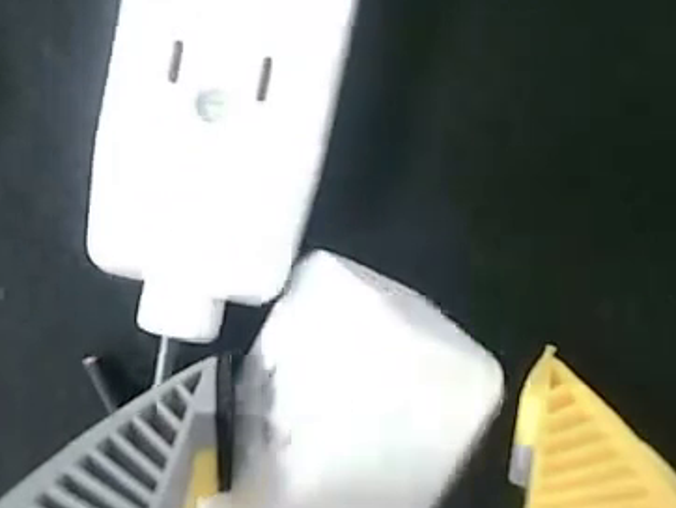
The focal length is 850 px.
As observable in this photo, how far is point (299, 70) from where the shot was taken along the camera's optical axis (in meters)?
0.098

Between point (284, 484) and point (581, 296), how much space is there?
5.1cm

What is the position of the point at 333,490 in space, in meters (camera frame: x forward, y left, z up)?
(0.100, 0.001, -0.028)

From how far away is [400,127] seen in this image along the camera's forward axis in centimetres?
12.1

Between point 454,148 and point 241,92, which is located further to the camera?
point 454,148

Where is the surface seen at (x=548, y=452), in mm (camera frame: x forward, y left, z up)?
(106, -25, -24)

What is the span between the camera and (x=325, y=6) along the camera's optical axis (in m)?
0.097

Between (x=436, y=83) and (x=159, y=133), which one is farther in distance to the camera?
(x=436, y=83)

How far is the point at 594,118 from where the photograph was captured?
0.121m

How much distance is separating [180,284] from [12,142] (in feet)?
0.131

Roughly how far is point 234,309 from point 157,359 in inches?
0.55

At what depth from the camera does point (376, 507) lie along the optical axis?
0.333ft

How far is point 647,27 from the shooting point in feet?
0.393

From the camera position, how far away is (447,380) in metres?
0.101

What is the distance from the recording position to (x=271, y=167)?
0.099m

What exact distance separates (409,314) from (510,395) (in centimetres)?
3.2

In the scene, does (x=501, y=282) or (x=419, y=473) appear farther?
(x=501, y=282)

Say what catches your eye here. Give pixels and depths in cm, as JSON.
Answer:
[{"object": "tilted white plug", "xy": [329, 469], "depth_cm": 10.0}, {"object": "outlet socket", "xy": [226, 98], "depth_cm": 9.8}]
